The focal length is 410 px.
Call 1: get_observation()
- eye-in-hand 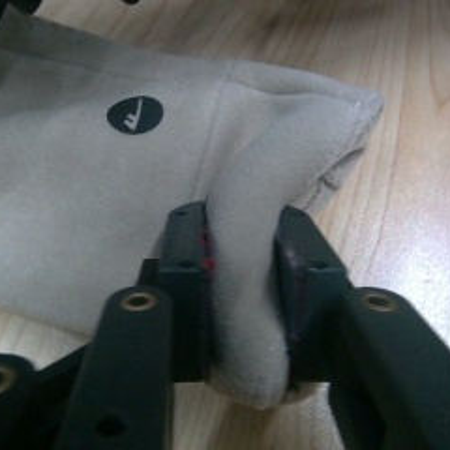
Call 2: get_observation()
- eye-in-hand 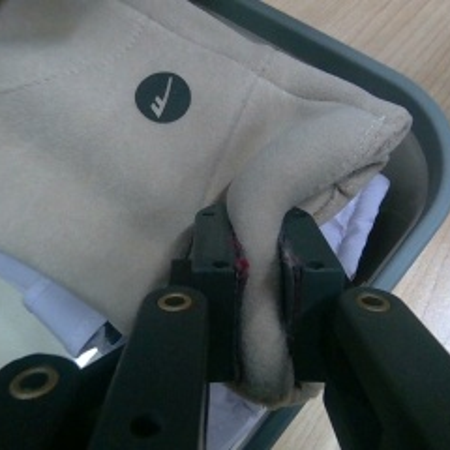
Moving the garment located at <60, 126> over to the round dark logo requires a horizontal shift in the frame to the right.
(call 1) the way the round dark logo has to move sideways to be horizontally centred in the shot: right.
